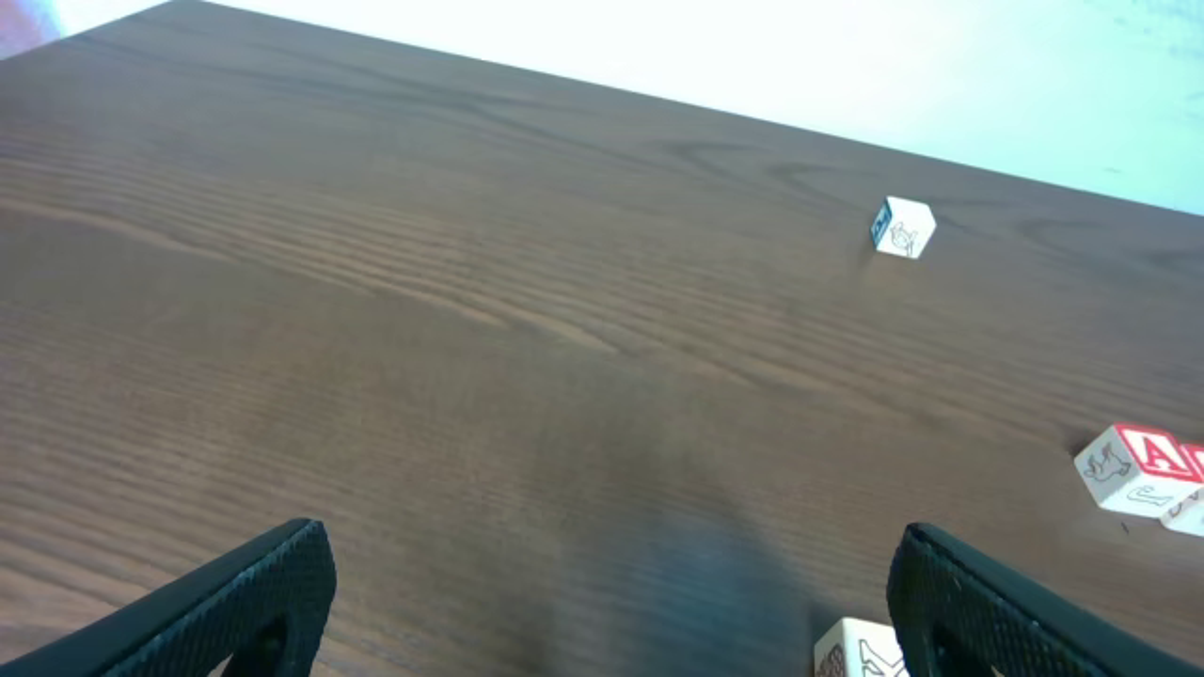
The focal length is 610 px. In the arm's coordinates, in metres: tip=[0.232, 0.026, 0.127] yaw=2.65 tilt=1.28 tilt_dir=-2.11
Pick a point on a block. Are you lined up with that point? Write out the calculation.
Block: pixel (1135, 467)
Where the gripper would land if lowered vertically: below the picture
Offset right in the picture ~ 0.262 m
Offset up in the picture ~ 0.118 m
Picture right, in the arm's axes = (cos(yaw), sin(yaw)) = (cos(2.65), sin(2.65)) = (-0.882, 0.472)
Picture up, in the arm's axes = (-sin(yaw), cos(yaw)) = (-0.472, -0.882)
Move = offset right * picture right + offset up * picture up = 0.262 * (-0.882, 0.472) + 0.118 * (-0.472, -0.882) = (-0.287, 0.020) m
New position = tip + move = (0.232, 0.026) + (-0.287, 0.020) = (-0.055, 0.046) m
Distance to move = sqrt((-0.287)**2 + 0.020**2) = 0.288 m
Lined up (within 0.02 m)? 0.288 >= 0.02, so no
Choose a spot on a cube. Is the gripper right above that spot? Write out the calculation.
Cube: pixel (858, 649)
Where the gripper would land if lowered vertically: below the picture
Offset right in the picture ~ 0.101 m
Offset up in the picture ~ 0.030 m
Picture right, in the arm's axes = (cos(yaw), sin(yaw)) = (cos(2.65), sin(2.65)) = (-0.882, 0.472)
Picture up, in the arm's axes = (-sin(yaw), cos(yaw)) = (-0.472, -0.882)
Move = offset right * picture right + offset up * picture up = 0.101 * (-0.882, 0.472) + 0.030 * (-0.472, -0.882) = (-0.103, 0.021) m
New position = tip + move = (0.232, 0.026) + (-0.103, 0.021) = (0.129, 0.047) m
Distance to move = sqrt((-0.103)**2 + 0.021**2) = 0.105 m
Lined up (within 0.02 m)? 0.105 >= 0.02, so no
